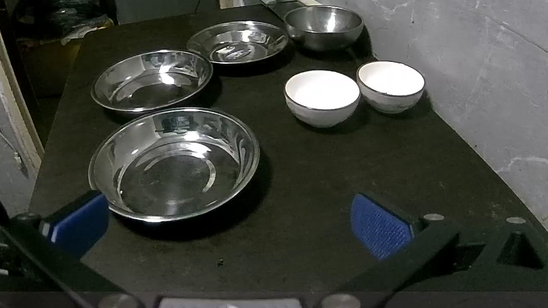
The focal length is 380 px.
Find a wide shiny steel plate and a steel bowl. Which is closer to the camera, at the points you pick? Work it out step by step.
Wide shiny steel plate: at (246, 41), depth ≈ 63.3 cm
Steel bowl: at (175, 163), depth ≈ 38.3 cm
Depths: 38.3 < 63.3
Closer: steel bowl
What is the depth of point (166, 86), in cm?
53.9
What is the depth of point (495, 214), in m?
0.283
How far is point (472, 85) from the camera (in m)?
0.360
